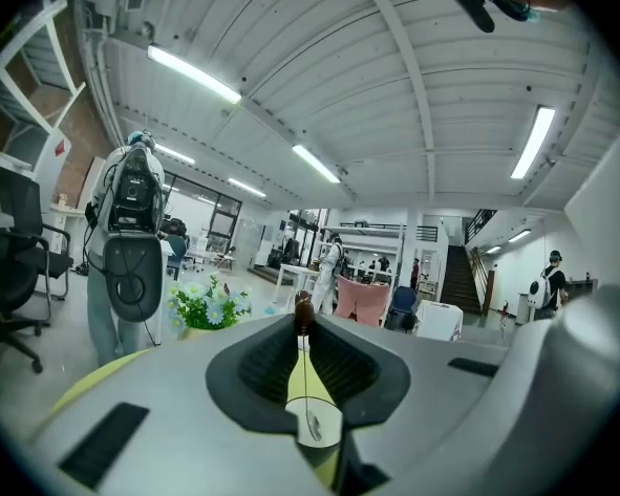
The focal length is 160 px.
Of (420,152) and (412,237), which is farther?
(412,237)

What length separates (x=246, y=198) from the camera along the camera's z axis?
4.607m

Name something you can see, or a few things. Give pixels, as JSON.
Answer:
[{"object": "spoon", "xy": [303, 314]}]

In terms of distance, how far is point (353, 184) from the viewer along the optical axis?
3.664 m

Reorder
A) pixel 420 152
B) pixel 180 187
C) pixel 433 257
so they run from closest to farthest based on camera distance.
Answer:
pixel 420 152 → pixel 180 187 → pixel 433 257

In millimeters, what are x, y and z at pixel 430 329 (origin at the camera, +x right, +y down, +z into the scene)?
(1867, 1282, 2012)

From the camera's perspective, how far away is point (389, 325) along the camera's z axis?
8.912ft

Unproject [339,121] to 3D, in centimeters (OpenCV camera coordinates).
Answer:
(45.8, -187.3, 194.0)

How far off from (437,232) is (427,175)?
248.8 centimetres

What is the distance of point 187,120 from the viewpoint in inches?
77.22

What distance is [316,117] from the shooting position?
1955mm

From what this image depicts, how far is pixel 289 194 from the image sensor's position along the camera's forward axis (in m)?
4.898

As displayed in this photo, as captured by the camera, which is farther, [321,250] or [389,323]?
[321,250]

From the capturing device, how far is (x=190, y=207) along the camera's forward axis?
3.869m

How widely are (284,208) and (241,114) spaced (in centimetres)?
311.9

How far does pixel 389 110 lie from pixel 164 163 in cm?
546.2

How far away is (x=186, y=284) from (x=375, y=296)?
186.1 cm

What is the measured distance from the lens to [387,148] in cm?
226.7
